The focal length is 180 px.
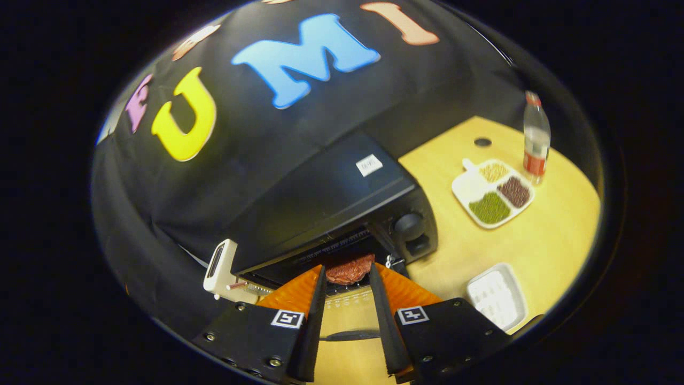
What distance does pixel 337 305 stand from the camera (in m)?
0.270

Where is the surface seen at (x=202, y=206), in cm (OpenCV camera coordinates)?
(-51.8, 4.0, 47.2)

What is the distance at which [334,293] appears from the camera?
0.867 ft

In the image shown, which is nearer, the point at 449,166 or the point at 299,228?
the point at 299,228

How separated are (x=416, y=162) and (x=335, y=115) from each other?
27.0cm

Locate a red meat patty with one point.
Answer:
[350, 269]

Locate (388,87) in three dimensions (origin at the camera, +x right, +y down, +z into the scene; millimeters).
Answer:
(125, -341, 371)

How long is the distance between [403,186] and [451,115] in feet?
1.606

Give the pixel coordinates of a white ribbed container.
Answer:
(497,297)

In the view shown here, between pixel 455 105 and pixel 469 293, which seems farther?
pixel 455 105

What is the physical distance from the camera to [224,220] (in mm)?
521

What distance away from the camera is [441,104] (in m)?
0.403

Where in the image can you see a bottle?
[536, 139]

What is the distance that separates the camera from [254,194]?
49.3 cm

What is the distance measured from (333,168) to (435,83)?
465 mm

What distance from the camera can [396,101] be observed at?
396 mm

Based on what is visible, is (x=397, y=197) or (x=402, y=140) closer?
(x=397, y=197)

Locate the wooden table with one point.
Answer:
[556,235]

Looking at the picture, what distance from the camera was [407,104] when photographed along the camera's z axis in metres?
0.402

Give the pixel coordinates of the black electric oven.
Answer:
[320,198]

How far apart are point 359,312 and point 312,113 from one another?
1.684ft

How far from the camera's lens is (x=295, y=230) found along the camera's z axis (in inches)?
8.46
